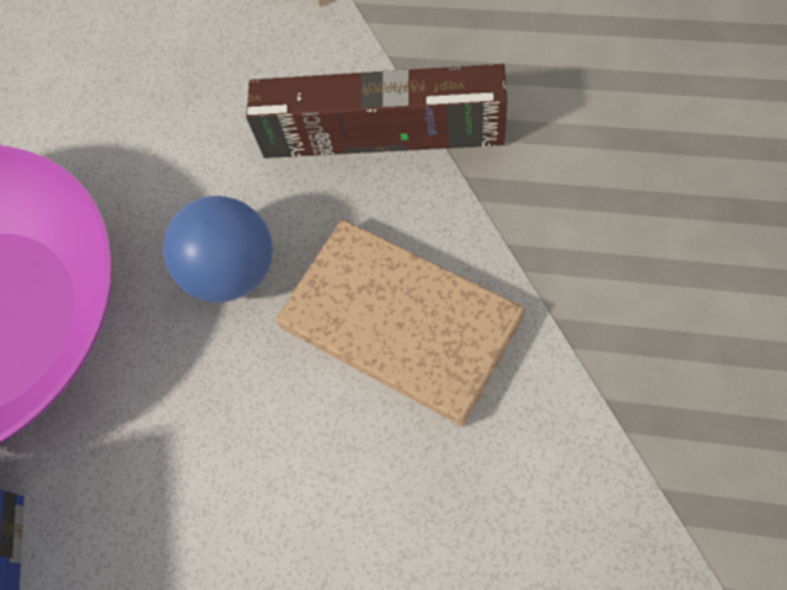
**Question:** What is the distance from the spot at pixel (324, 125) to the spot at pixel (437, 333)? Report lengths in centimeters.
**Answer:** 9 centimetres

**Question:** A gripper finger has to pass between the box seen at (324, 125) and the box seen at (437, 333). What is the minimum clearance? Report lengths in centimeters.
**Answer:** 4 centimetres

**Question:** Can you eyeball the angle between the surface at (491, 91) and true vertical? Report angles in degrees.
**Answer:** 90 degrees

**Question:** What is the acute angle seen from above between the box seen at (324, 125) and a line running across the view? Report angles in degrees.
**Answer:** 0 degrees

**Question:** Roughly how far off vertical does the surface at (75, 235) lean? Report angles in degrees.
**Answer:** 48 degrees

